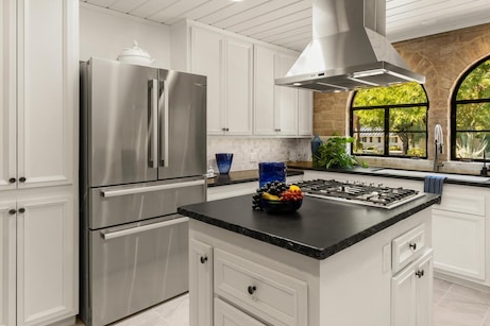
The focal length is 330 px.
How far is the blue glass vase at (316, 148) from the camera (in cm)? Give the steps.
Endpoints: (319, 135), (312, 159)
Physical span: about 31.9 cm
Span in the image = sqrt((319 - 312)^2 + (159 - 135)^2) = 25 px
Depth = focal length * physical span / span in the image = 330 * 31.9 / 25 = 421.1 cm
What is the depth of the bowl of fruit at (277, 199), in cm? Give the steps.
Endpoints: (253, 195), (302, 202)
Physical span: about 24.8 cm
Span in the image = sqrt((302 - 253)^2 + (202 - 195)^2) = 49 px
Depth = focal length * physical span / span in the image = 330 * 24.8 / 49 = 167.0 cm
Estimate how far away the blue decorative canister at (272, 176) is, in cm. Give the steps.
Endpoints: (258, 174), (286, 174)
Physical span: about 17.3 cm
Span in the image = 286 - 258 = 28 px
Depth = focal length * physical span / span in the image = 330 * 17.3 / 28 = 203.9 cm
